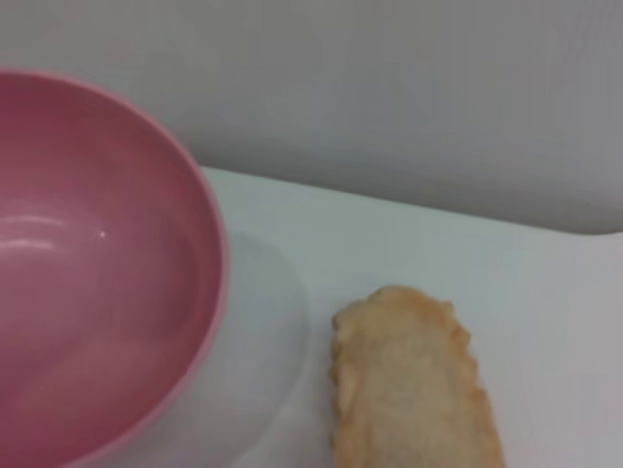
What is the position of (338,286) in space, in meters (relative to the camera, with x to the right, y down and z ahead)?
(0.011, 0.028, 0.329)

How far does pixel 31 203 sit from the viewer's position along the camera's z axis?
0.995ft

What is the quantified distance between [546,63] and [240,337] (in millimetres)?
211

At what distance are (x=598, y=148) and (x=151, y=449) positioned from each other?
27.8cm

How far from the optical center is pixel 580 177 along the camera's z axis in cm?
34.6

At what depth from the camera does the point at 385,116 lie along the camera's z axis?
0.358 m

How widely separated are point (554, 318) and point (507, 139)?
0.344 ft

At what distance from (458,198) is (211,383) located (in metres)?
0.198

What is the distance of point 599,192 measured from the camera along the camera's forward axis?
349 mm

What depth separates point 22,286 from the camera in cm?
30.2

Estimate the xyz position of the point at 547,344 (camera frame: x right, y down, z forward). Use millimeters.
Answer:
(115, 55, 297)

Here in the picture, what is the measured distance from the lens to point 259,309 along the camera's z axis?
12.60 inches

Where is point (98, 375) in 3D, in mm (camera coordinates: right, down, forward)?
(-102, 65, 277)

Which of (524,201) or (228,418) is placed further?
(524,201)

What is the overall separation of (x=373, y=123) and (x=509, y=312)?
0.139 meters

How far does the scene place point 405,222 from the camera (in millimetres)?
363

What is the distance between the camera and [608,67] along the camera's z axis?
0.295m

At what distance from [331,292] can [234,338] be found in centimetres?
5.9

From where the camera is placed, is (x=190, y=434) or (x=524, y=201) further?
(x=524, y=201)

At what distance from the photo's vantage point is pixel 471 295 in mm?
321
